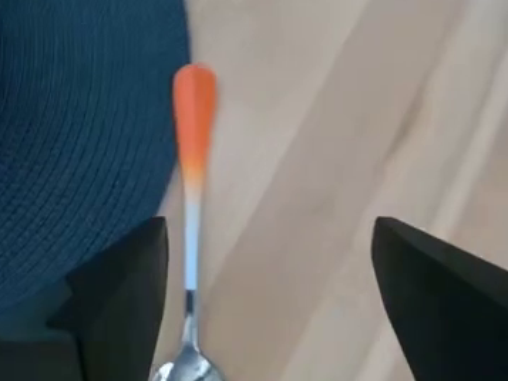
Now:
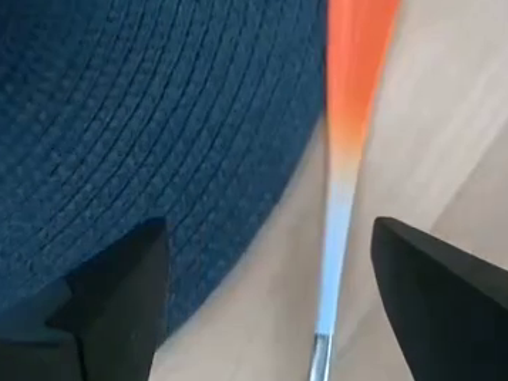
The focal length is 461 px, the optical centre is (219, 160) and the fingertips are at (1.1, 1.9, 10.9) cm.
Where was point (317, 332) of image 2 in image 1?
[187, 288]
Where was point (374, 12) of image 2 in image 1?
[200, 99]
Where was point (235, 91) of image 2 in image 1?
[125, 151]
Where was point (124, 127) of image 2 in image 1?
[58, 179]
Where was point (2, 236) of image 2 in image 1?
out of view
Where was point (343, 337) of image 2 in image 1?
[204, 292]
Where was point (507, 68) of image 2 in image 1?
[278, 126]
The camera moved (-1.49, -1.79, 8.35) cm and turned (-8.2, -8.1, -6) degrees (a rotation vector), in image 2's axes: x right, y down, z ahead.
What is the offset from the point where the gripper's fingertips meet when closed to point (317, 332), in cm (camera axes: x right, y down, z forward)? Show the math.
Match in image 1: (187, 288)
Lens distortion: small
With the camera's turn undone = (187, 288) rotated by (8.2, 8.1, 6) degrees = (243, 219)
Shift in y = 219 - 332 = -113 px
Pixels from centre = 219 - 160 = 59 px
Depth = (focal length * move down - pixels from centre * move ahead) / shift = (461 * (-1.79) - 59 * 8.35) / (-113) = (-825.19 - 492.65) / (-113) = -1317.84 / (-113) = 11.7 cm
Right of the camera = (x - centre x) * depth / focal length = (317 - 219) * 11.7 / 461 = 2.5 cm
Down from the camera = (y - centre y) * depth / focal length = (332 - 160) * 11.7 / 461 = 4.4 cm
From the fingertips = (right, down, depth) - fingertips = (2.5, 4.4, 11.7) - (1.1, 1.9, 10.9) = (1.4, 2.5, 0.8) cm
Would closing now pinch that exact spot? no
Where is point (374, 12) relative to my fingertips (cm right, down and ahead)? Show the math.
Match in image 1: (200, 99)
Lens distortion: small
With the camera's turn undone = (200, 99) rotated by (8.2, 8.1, 6) degrees = (276, 31)
Shift in x = 276 - 374 = -98 px
Pixels from centre = 276 - 219 = 57 px
Depth = (focal length * move right - pixels from centre * move ahead) / shift = (461 * (-1.49) - 57 * 8.35) / (-98) = (-686.89 - 475.95) / (-98) = -1162.84 / (-98) = 11.9 cm
Right of the camera = (x - centre x) * depth / focal length = (374 - 219) * 11.9 / 461 = 4.0 cm
Down from the camera = (y - centre y) * depth / focal length = (12 - 160) * 11.9 / 461 = -3.8 cm
From the fingertips = (right, down, depth) - fingertips = (4.0, -3.8, 11.9) - (1.1, 1.9, 10.9) = (2.9, -5.7, 1.0) cm
Would closing now pinch that exact spot? no
